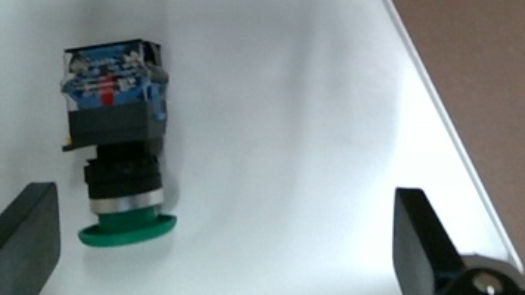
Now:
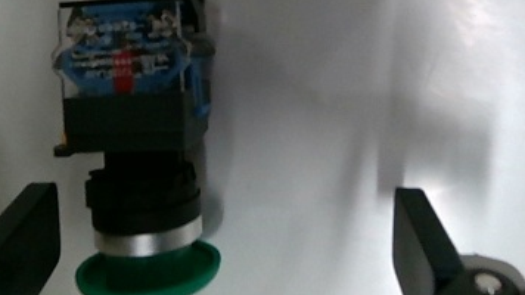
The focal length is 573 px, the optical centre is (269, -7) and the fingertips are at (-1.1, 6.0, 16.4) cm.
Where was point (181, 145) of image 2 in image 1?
[146, 135]
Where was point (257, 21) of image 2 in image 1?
[196, 58]
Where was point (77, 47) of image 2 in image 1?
[76, 78]
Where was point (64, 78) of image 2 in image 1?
[68, 99]
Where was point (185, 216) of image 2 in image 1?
[151, 185]
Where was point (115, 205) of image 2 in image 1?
[104, 179]
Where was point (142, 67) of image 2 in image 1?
[119, 86]
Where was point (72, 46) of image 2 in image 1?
[73, 77]
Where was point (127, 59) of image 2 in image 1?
[109, 82]
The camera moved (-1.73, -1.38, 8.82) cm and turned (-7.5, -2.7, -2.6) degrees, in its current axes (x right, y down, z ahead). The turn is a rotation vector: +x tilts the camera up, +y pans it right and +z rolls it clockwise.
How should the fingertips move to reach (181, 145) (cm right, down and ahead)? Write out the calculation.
Same point in image 1: (146, 135)
Lens distortion: small
With the camera's turn undone = (146, 135) rotated by (7.5, 2.7, 2.6) degrees = (172, 52)
Shift in y = 52 - 145 = -93 px
Pixels from centre = 52 - (-7) = 59 px
Depth = (focal length * move down - pixels from centre * move ahead) / shift = (573 * (-1.38) - 59 * 8.82) / (-93) = (-790.74 - 520.38) / (-93) = -1311.12 / (-93) = 14.1 cm
Right of the camera = (x - centre x) * depth / focal length = (181 - 269) * 14.1 / 573 = -2.2 cm
Down from the camera = (y - centre y) * depth / focal length = (145 - (-7)) * 14.1 / 573 = 3.7 cm
From the fingertips = (right, down, depth) - fingertips = (-2.2, 3.7, 14.1) - (-1.1, 6.0, 16.4) = (-1.1, -2.3, -2.3) cm
Between the fingers? no
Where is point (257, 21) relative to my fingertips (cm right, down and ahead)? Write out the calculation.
Same point in image 1: (196, 58)
Lens distortion: small
With the camera's turn undone = (196, 58) rotated by (7.5, 2.7, 2.6) degrees = (223, -20)
Shift in y = -20 - 21 = -41 px
Pixels from centre = -20 - (-7) = -13 px
Depth = (focal length * move down - pixels from centre * move ahead) / shift = (573 * (-1.38) - (-13) * 8.82) / (-41) = (-790.74 - (-114.66)) / (-41) = -676.08 / (-41) = 16.5 cm
Right of the camera = (x - centre x) * depth / focal length = (257 - 269) * 16.5 / 573 = -0.3 cm
Down from the camera = (y - centre y) * depth / focal length = (21 - (-7)) * 16.5 / 573 = 0.8 cm
From the fingertips = (right, down, depth) - fingertips = (-0.3, 0.8, 16.5) - (-1.1, 6.0, 16.4) = (0.8, -5.2, 0.1) cm
Between the fingers? no
